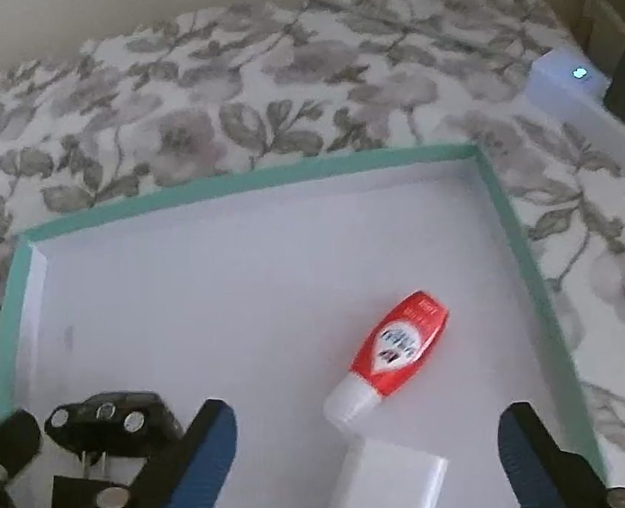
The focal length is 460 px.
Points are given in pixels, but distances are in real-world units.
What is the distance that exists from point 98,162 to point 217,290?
0.529 feet

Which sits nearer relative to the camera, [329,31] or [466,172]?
[466,172]

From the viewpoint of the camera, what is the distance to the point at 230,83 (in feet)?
1.165

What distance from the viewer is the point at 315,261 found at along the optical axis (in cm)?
25.8

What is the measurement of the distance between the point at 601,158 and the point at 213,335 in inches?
11.39

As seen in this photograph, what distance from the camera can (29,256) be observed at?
264 mm

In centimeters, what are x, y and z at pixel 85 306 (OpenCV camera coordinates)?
(-14.2, 3.0, 26.0)

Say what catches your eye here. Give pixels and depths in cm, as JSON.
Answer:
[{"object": "small red-and-white squeeze bottle", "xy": [395, 349], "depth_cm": 20.5}]

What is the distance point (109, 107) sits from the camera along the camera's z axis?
0.363m

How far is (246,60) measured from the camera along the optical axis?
37.0 cm

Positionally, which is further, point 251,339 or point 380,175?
point 380,175

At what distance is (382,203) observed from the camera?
0.894 feet

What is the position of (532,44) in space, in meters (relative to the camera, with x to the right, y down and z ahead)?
(0.197, -0.199, 0.359)

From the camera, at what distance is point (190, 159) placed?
313mm

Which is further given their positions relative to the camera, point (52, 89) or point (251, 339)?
point (52, 89)

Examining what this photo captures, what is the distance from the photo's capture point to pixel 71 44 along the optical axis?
46.8 cm

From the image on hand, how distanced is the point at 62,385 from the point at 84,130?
220 mm

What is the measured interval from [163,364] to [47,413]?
0.274 ft
